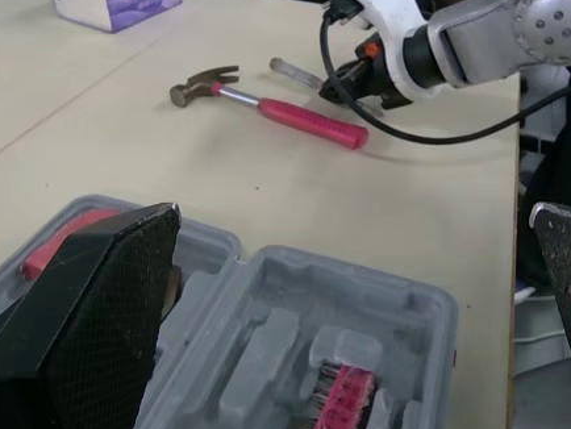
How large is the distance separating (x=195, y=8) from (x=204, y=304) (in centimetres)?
47.7

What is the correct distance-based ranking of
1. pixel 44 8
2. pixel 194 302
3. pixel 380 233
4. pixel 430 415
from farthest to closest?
pixel 44 8, pixel 380 233, pixel 194 302, pixel 430 415

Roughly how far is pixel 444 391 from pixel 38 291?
0.22m

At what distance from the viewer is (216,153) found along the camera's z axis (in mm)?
416

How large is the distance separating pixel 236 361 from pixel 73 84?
0.35 meters

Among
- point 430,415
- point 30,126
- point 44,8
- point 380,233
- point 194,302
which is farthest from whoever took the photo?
point 44,8

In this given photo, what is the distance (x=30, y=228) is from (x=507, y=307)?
304mm

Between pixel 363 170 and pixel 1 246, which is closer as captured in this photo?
pixel 1 246

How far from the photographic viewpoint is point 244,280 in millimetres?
303

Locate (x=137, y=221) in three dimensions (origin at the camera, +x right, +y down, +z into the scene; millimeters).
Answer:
(-24, 1, 86)

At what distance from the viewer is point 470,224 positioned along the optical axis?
0.36 meters

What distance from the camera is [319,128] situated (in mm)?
432

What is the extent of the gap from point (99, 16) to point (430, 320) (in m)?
0.49

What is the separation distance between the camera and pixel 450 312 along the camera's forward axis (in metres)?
0.28

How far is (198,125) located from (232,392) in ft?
0.84

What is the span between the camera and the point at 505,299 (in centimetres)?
30.8

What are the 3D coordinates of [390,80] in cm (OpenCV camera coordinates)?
(8.4, -10.8, 41.0)

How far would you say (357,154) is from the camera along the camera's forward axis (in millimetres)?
418

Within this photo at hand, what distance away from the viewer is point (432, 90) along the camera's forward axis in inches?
15.93

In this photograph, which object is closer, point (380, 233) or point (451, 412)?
point (451, 412)

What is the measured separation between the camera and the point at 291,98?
0.48 meters

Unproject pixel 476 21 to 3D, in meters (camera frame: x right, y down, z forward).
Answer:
(0.128, -0.130, 0.335)

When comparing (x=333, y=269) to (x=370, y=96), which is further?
(x=370, y=96)
